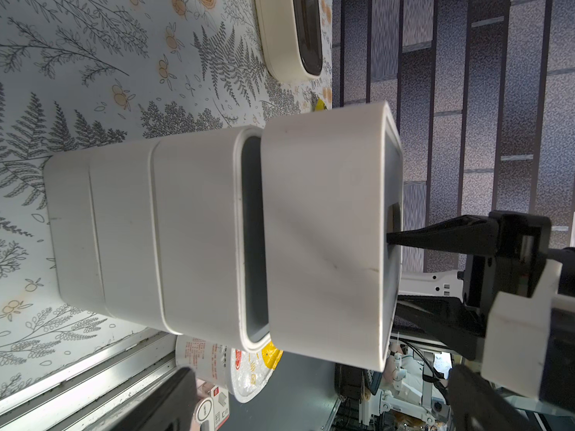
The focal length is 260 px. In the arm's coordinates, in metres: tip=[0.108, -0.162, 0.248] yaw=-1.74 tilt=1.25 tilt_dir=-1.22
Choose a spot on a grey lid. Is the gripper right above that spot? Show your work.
Grey lid: pixel (253, 240)
Where the gripper would land: (4, 311)
Offset right in the picture: about 0.027 m
Offset up in the picture: about 0.045 m
Picture right, in the arm's axes = (cos(yaw), sin(yaw)) = (cos(-1.74), sin(-1.74)) = (-0.168, -0.986)
Picture up, in the arm's axes = (-sin(yaw), cos(yaw)) = (0.986, -0.168)
Move = offset right * picture right + offset up * picture up = 0.027 * (-0.168, -0.986) + 0.045 * (0.986, -0.168) = (0.040, -0.034) m
Goal = tip + move = (0.108, -0.162) + (0.040, -0.034) = (0.148, -0.196) m
Distance to move = sqrt(0.040^2 + (-0.034)^2) = 0.052 m
Lined up (within 0.02 m)? 0.052 >= 0.02, so no
